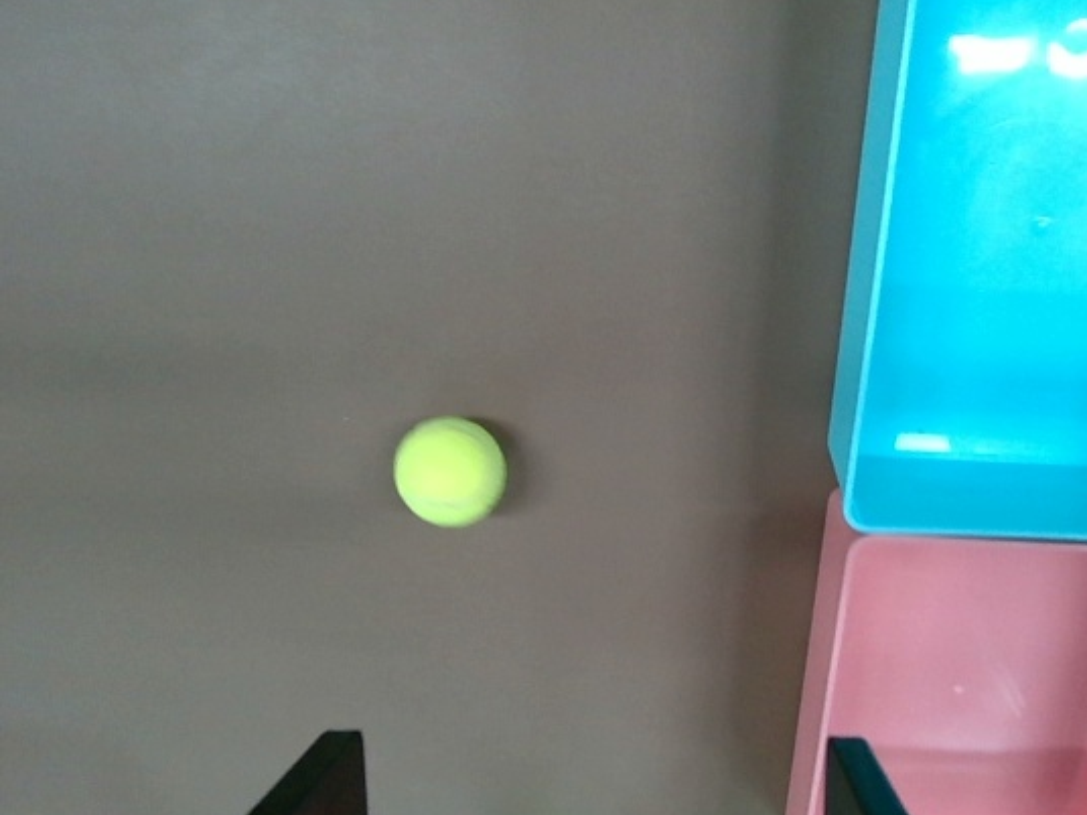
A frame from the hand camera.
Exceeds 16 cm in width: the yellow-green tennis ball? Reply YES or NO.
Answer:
NO
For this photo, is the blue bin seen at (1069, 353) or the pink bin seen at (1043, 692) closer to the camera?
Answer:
the blue bin
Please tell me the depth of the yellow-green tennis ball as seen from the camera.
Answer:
47.2 cm
